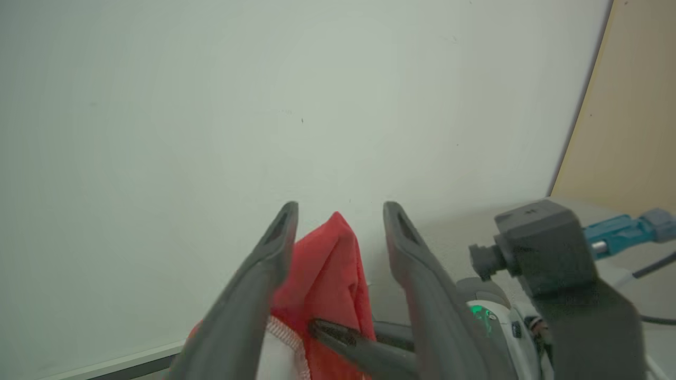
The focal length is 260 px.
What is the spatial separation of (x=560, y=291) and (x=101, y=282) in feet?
2.26

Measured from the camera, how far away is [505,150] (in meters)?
0.97

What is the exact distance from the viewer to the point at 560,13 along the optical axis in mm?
839

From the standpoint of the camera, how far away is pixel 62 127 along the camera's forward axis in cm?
37.7

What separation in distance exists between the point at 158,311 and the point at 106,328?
0.10m

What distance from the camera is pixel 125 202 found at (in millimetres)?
455

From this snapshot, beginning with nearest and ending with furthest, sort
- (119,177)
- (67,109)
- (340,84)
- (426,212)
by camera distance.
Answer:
(67,109) < (119,177) < (340,84) < (426,212)

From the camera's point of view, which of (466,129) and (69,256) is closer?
(69,256)

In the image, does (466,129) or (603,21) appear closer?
(466,129)

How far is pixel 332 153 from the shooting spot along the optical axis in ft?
2.06

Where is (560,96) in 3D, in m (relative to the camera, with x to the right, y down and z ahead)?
(0.925, -0.449, 1.030)

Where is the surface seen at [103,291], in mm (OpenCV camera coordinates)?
(-472, 176, 487)

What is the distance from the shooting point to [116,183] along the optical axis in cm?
43.8

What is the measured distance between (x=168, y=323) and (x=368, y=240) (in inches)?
21.86

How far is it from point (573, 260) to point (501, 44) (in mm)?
911

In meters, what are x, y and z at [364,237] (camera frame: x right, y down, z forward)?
(0.076, 0.105, 0.773)

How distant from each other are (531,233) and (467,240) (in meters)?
0.57

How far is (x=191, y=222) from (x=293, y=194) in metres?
0.23

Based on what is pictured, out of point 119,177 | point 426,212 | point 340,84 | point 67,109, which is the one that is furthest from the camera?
point 426,212

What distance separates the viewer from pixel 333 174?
0.65 m

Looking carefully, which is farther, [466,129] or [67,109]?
[466,129]

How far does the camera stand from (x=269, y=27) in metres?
0.47

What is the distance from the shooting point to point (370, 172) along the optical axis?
2.302ft
